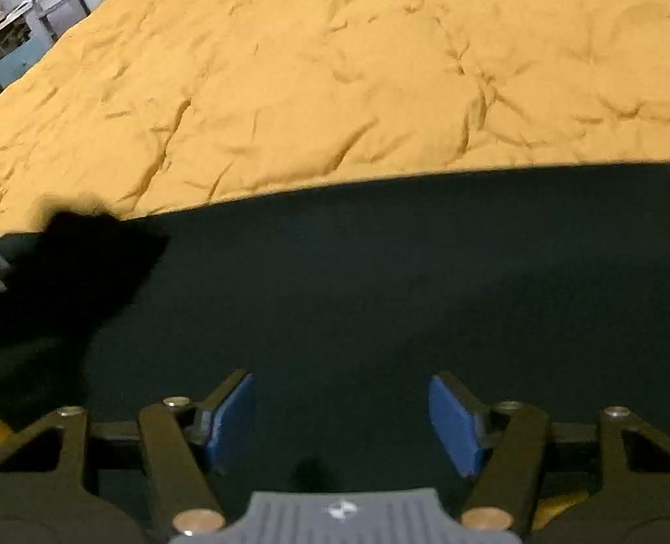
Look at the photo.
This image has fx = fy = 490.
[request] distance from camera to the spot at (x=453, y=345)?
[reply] Depth: 22.5 cm.
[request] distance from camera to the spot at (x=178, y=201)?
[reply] Depth: 43.9 cm.
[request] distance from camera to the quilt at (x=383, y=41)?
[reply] Depth: 54.1 cm.
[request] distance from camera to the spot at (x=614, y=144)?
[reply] Depth: 31.1 cm.
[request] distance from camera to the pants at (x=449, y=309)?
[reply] Depth: 23.9 cm.
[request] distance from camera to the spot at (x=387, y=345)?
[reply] Depth: 23.8 cm.
